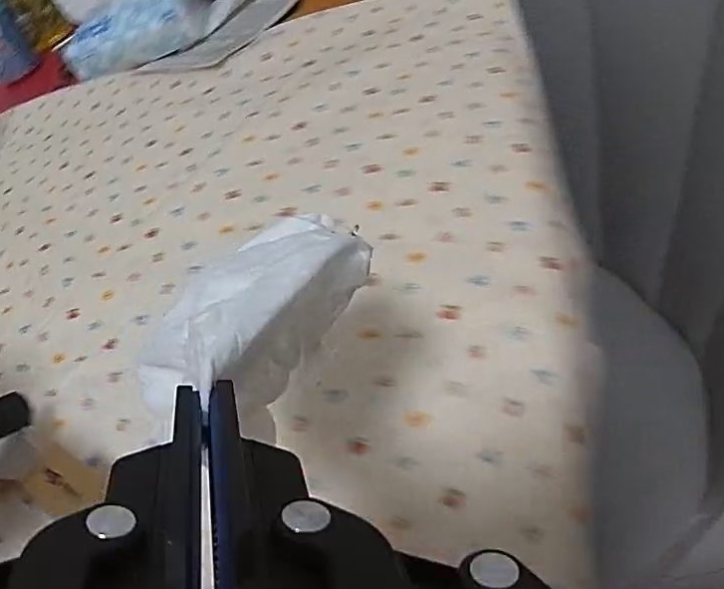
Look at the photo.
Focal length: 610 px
the point at (433, 227) range from camera (mm)	311
the point at (262, 584)-the point at (579, 236) closer to camera	point at (262, 584)
closer to camera (the point at (272, 84) vs the point at (565, 140))	point at (272, 84)
the point at (584, 195) camera range (mm)	601
the point at (326, 6) depth (mm)	541
